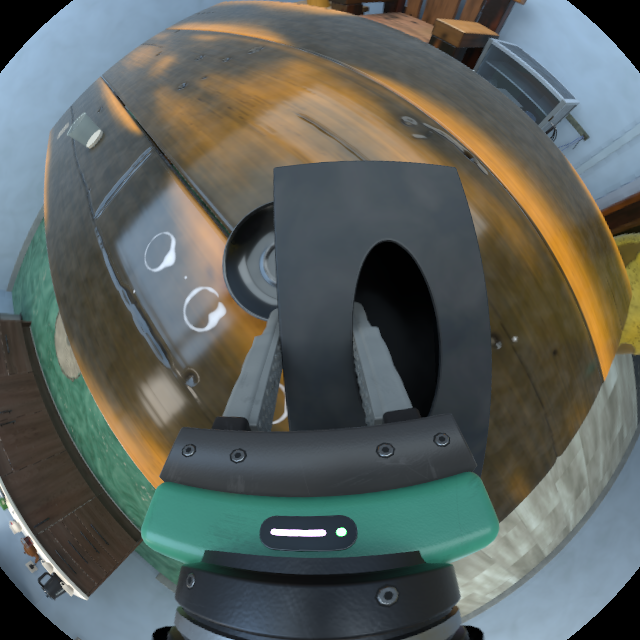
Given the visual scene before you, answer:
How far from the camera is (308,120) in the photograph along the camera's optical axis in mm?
356

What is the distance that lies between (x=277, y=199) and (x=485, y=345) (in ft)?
0.50

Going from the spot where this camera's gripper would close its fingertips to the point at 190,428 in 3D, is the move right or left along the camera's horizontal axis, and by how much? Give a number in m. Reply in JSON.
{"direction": "left", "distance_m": 0.037}

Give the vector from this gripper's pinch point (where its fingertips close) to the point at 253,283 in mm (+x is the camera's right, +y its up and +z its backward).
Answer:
(-92, 49, -165)

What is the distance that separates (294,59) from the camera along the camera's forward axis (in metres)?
0.37

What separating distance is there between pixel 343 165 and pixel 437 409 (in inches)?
6.18

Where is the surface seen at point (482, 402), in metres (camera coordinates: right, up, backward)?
(0.100, -0.051, -0.121)

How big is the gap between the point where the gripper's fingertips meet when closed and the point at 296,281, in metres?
0.04

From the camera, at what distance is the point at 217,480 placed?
0.05 metres

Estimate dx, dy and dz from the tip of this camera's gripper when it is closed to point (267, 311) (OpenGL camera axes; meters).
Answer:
(-0.068, 0.009, -0.151)

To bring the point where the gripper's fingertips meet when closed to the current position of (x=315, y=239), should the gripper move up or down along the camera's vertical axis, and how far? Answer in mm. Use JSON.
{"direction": "up", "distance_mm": 41}

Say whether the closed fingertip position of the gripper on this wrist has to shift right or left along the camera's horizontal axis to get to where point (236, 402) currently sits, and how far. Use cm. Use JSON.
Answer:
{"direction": "left", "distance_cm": 3.0}

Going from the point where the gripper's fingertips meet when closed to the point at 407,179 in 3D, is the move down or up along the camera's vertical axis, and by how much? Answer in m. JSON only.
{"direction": "up", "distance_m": 0.086}

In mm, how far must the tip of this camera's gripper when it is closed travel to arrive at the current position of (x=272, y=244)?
211

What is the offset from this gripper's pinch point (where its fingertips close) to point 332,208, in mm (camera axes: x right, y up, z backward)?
(9, 61, 39)

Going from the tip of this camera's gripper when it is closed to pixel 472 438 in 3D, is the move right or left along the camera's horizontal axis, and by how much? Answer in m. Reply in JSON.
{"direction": "right", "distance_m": 0.098}

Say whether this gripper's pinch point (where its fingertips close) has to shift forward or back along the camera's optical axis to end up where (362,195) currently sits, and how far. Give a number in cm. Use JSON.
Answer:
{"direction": "back", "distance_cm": 3.9}

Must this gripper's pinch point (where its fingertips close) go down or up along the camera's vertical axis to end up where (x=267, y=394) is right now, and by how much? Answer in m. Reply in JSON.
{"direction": "down", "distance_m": 0.032}

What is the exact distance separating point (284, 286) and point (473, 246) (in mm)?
117

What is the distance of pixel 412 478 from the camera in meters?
0.04
